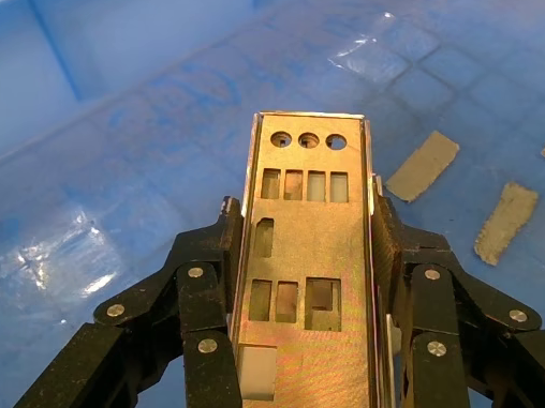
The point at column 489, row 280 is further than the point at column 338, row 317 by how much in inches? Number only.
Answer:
1.8
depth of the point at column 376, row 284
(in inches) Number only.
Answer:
5.9
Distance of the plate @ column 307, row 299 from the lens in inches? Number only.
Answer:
5.9
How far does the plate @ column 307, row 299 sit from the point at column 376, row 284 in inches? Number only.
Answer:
0.9
